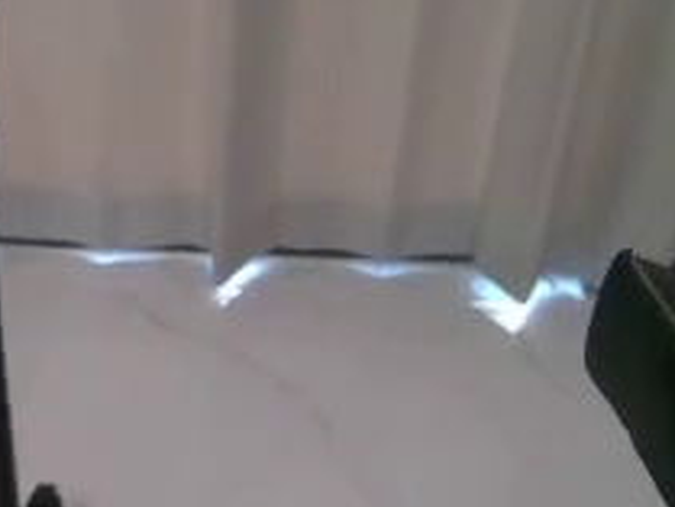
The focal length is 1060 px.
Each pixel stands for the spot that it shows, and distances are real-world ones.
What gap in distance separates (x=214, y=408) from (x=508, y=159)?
524 millimetres

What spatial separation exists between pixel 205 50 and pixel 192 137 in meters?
0.124

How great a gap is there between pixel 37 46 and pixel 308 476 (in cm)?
66.8

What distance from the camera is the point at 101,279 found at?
146.0cm

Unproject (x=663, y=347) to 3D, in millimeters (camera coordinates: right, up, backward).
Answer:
(59, -18, -212)

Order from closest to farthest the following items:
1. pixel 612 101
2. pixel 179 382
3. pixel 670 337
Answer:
1. pixel 670 337
2. pixel 179 382
3. pixel 612 101

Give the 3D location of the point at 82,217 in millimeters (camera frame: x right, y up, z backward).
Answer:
(-368, 53, -1493)

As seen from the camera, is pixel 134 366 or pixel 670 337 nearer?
pixel 670 337

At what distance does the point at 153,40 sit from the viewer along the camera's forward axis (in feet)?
4.488

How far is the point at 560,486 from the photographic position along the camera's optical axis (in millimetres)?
1208

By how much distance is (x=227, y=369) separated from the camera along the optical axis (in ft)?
4.315

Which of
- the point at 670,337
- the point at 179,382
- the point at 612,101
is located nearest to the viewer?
the point at 670,337

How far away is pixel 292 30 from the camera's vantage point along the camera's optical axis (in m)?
1.396

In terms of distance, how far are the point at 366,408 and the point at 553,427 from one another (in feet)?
0.706

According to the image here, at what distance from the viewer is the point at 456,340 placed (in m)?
1.428

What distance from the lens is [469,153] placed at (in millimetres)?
1508

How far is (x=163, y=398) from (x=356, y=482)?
25.7 cm

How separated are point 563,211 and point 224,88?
48.3 centimetres

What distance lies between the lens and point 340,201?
1.522 metres

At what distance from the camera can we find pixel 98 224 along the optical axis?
4.892ft

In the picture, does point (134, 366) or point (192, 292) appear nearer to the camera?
point (134, 366)

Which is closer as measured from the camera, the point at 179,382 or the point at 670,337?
the point at 670,337

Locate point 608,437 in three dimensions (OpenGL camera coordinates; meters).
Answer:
(0.301, -0.213, -1.280)
